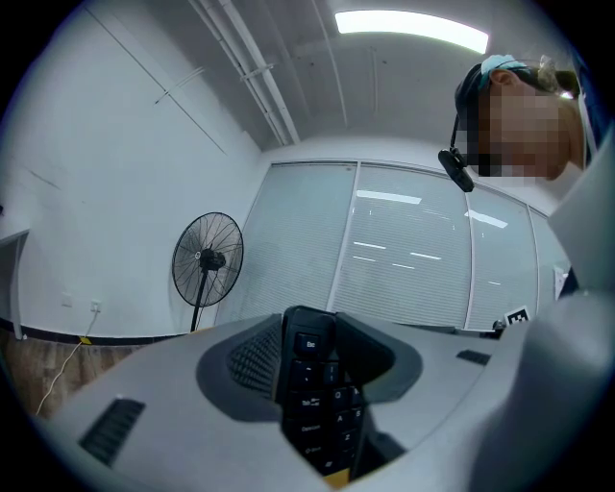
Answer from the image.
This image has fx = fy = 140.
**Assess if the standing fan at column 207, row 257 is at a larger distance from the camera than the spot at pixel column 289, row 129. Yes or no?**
No.

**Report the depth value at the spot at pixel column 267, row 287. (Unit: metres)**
About 1.198 m from the camera.

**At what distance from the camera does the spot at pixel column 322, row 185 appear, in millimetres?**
I'd say 1347 mm.

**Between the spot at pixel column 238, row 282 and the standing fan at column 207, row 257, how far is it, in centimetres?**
41.6 cm or so.

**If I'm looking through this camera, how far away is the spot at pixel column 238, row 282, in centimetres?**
Looks like 129.3 cm.

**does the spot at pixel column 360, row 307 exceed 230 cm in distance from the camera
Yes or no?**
No.

